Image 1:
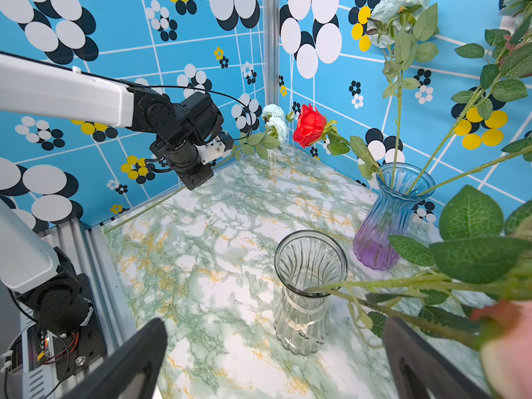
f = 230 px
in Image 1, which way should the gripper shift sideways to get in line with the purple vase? Right
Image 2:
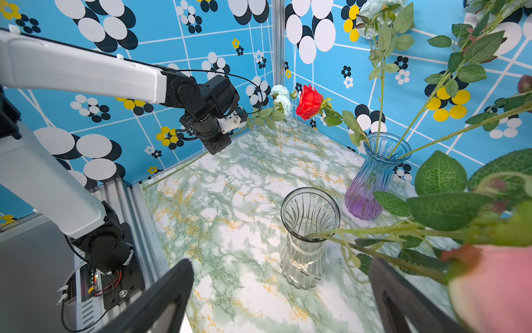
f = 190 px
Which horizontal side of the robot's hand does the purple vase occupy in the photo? Right
